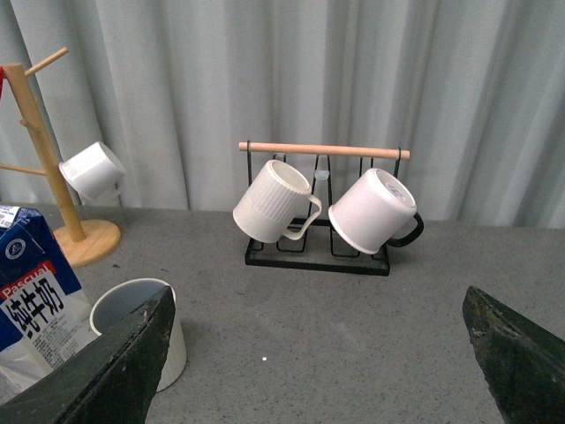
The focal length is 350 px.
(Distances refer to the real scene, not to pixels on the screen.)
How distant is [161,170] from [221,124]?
152 mm

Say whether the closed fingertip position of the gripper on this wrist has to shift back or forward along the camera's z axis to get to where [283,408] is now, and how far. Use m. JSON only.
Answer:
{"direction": "forward", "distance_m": 0.259}

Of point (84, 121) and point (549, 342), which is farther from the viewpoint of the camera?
point (84, 121)

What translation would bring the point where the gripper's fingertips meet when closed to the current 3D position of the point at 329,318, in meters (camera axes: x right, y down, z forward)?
(0.054, 0.112, 0.364)

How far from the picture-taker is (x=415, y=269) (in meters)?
0.55

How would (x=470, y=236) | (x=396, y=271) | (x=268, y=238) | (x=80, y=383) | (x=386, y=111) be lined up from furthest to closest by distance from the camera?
(x=470, y=236) → (x=386, y=111) → (x=396, y=271) → (x=268, y=238) → (x=80, y=383)

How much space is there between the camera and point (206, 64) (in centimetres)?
56.8

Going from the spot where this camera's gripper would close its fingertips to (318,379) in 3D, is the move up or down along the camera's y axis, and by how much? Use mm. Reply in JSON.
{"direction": "down", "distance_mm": 158}

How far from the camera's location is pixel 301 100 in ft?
1.95

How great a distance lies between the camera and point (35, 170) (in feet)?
1.75

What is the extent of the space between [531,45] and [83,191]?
0.73m

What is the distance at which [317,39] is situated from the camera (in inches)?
21.14

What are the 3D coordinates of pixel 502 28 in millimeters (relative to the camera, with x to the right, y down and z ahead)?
(324, -276, 513)

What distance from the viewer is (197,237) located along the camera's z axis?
0.63 metres

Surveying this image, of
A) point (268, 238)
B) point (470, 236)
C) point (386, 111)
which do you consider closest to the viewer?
point (268, 238)

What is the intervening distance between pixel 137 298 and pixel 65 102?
414 millimetres

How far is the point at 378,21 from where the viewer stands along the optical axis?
0.54 meters

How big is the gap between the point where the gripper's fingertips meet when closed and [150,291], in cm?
32.8

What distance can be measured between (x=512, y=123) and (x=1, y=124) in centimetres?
91.0

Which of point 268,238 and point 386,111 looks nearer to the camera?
point 268,238

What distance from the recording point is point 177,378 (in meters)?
0.39

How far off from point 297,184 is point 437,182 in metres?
0.32

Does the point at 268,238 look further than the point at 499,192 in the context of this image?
No

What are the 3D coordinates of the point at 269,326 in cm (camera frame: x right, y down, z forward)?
(-1.7, 14.2, 45.2)

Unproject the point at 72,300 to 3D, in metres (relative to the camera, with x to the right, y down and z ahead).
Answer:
(-0.194, 0.078, 0.322)

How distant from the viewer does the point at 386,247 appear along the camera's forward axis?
577 mm

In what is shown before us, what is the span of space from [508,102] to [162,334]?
2.262ft
